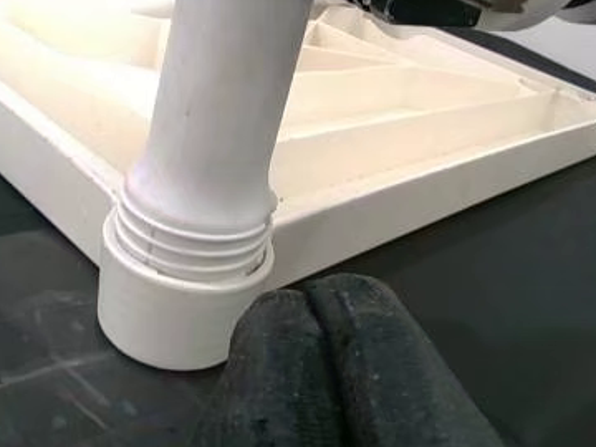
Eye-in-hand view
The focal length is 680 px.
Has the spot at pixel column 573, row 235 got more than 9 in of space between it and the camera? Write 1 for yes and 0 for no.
1
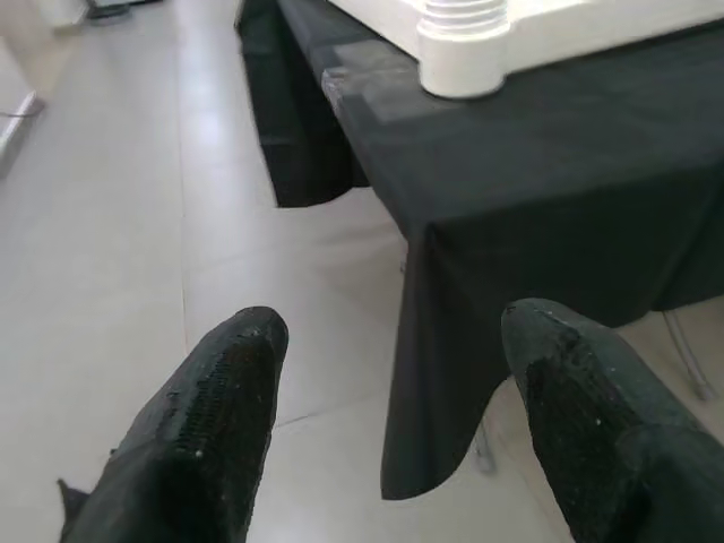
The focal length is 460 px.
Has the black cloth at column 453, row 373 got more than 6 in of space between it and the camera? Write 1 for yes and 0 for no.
1
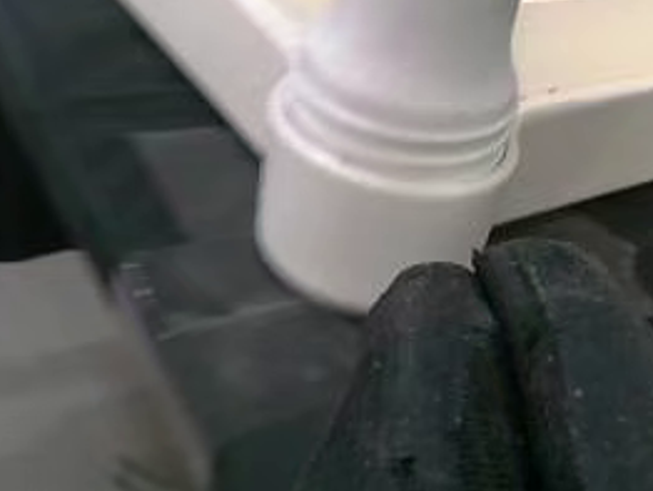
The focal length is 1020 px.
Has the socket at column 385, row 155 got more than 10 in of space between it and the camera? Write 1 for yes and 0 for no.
0
